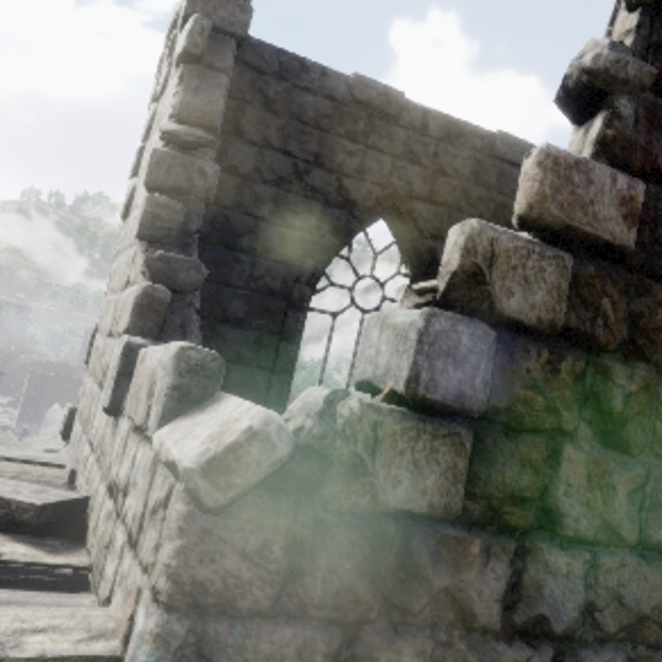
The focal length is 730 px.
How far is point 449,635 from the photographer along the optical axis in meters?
2.93

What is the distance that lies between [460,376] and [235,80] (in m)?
6.41

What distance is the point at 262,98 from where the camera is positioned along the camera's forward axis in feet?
27.4

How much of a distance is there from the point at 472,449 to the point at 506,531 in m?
0.39

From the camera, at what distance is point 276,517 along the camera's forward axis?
266 centimetres

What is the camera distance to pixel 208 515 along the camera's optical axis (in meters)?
2.57

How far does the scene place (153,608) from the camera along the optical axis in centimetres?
258

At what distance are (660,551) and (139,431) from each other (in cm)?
257

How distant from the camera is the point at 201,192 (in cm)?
622

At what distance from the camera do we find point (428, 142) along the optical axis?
30.0 feet

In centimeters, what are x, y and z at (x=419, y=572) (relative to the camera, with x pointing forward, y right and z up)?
(288, 35, -93)

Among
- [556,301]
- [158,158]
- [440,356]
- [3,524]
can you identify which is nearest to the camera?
[440,356]

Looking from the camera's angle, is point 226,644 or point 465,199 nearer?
point 226,644

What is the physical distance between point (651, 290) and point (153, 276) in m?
3.45

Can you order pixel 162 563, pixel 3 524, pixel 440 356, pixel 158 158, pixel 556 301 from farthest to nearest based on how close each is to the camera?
1. pixel 158 158
2. pixel 3 524
3. pixel 556 301
4. pixel 440 356
5. pixel 162 563

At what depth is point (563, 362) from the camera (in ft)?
10.2

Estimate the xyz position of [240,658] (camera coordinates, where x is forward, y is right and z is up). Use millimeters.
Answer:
(2620, -311, -1133)

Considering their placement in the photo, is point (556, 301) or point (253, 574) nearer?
point (253, 574)

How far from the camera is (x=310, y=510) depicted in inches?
107

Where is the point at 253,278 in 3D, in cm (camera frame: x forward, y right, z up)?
(835, -87, 61)

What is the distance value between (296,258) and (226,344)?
129 centimetres

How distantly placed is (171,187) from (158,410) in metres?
3.31

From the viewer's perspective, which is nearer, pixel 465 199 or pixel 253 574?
pixel 253 574
